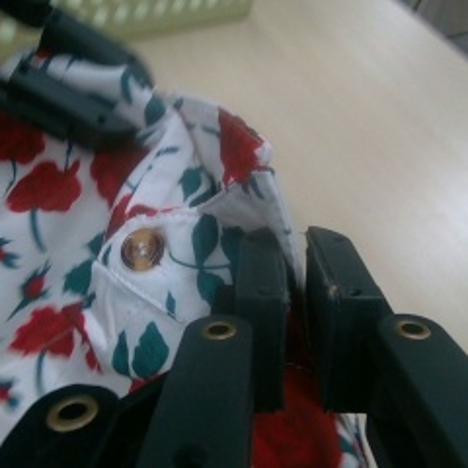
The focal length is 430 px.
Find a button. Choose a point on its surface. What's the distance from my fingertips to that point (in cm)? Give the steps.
Where the fingertips would meet: at (286, 258), depth: about 11.2 cm
Button: at (143, 250), depth: about 13.1 cm
Ahead = object depth - fingertip depth = 13.1 - 11.2 = 1.9 cm
Right of the fingertips: about -4.3 cm
Down from the fingertips: about -0.1 cm
Total distance = sqrt(ahead^2 + right^2 + down^2) = sqrt(1.9^2 + (-4.3)^2 + (-0.1)^2) = 4.7 cm
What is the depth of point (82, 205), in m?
0.183
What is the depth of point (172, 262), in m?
0.133
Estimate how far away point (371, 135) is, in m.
0.315
